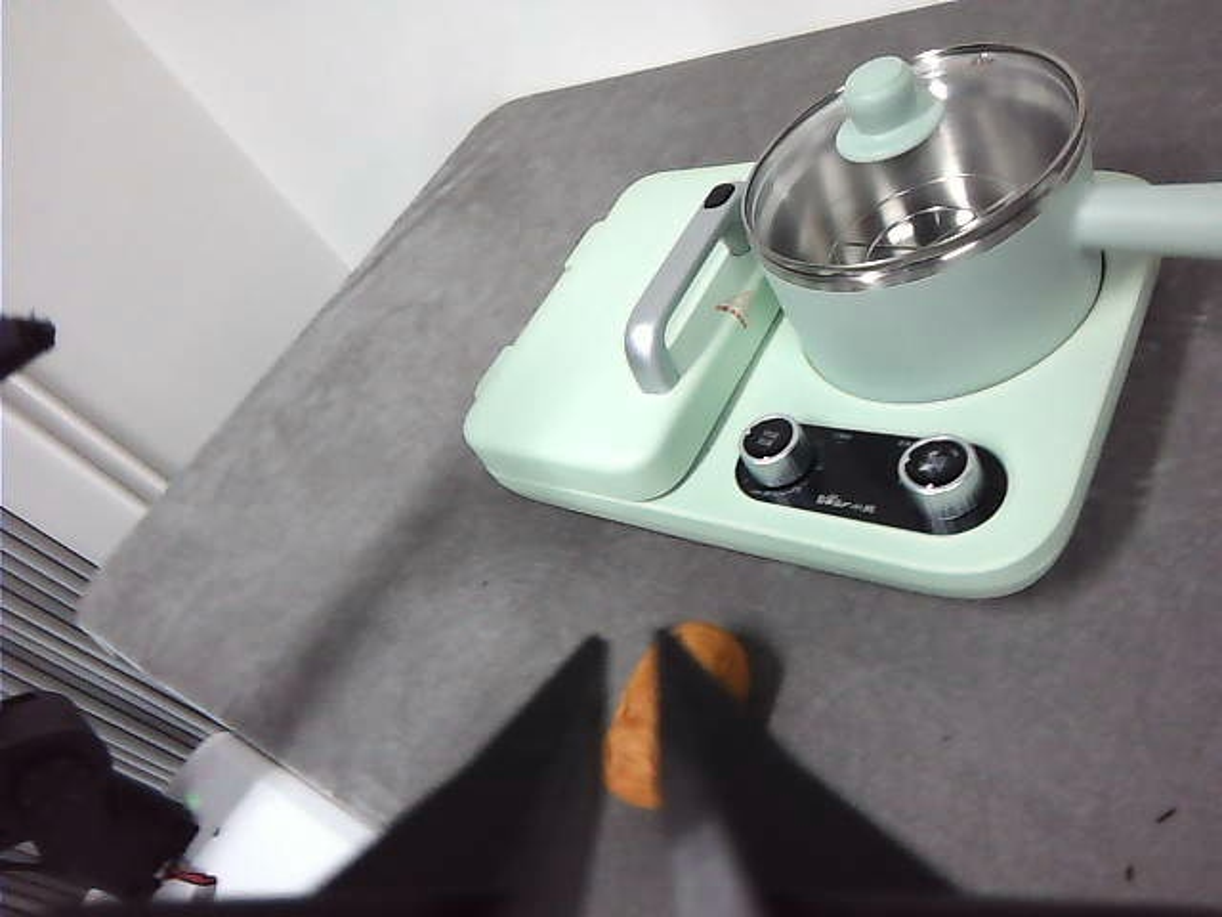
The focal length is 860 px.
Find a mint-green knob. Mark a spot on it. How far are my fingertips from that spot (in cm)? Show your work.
Where the fingertips would meet: at (633, 662), depth ≈ 12.3 cm
Mint-green knob: at (892, 109), depth ≈ 37.4 cm
Ahead = object depth - fingertip depth = 37.4 - 12.3 = 25.1 cm
Right of the fingertips ≈ 11.4 cm
Down from the fingertips ≈ -17.9 cm
Total distance = √(ahead² + right² + down²) = √(25.1² + 11.4² + (-17.9)²) = 32.9 cm
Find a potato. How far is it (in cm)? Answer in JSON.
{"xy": [631, 749], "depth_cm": 39.2}
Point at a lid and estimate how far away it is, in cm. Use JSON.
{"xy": [930, 157], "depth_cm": 39.9}
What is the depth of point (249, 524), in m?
0.766
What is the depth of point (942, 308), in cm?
37.6
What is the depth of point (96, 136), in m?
1.350
